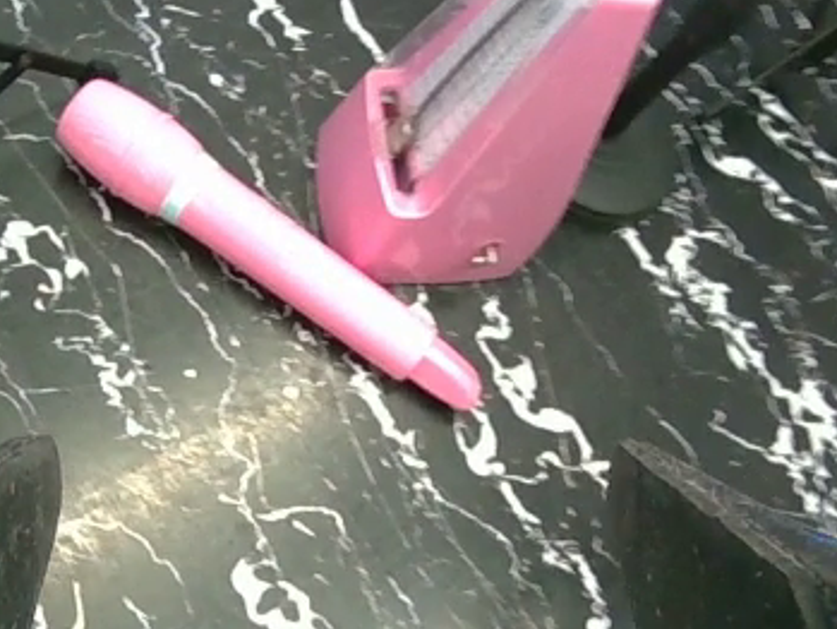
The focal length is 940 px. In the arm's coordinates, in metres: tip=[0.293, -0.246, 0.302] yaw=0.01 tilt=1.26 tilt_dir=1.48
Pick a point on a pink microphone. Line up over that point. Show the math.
Pink microphone: at (125, 142)
Spot straight below the gripper: (145, 622)
Offset right in the picture ~ -0.030 m
Offset up in the picture ~ 0.203 m
Picture right, in the arm's axes = (cos(yaw), sin(yaw)) = (cos(0.01), sin(0.01)) = (1.000, 0.010)
Picture up, in the arm's axes = (-sin(yaw), cos(yaw)) = (-0.010, 1.000)
Move = offset right * picture right + offset up * picture up = -0.030 * (1.000, 0.010) + 0.203 * (-0.010, 1.000) = (-0.032, 0.203) m
New position = tip + move = (0.293, -0.246) + (-0.032, 0.203) = (0.261, -0.043) m
Distance to move = sqrt((-0.032)**2 + 0.203**2) = 0.206 m
Lined up to begin with (within 0.02 m)? 0.206 >= 0.02, so no
